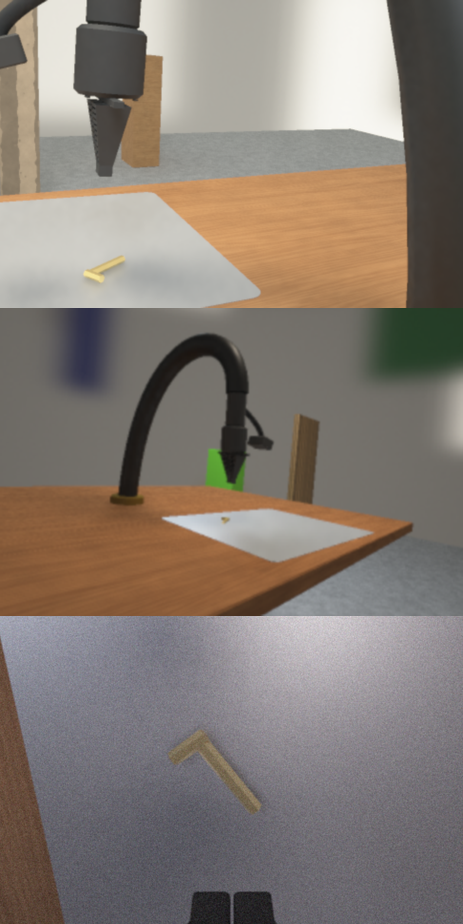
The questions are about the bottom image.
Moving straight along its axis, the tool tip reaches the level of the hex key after 0.085 m.
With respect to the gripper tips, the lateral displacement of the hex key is 0.006 m left.
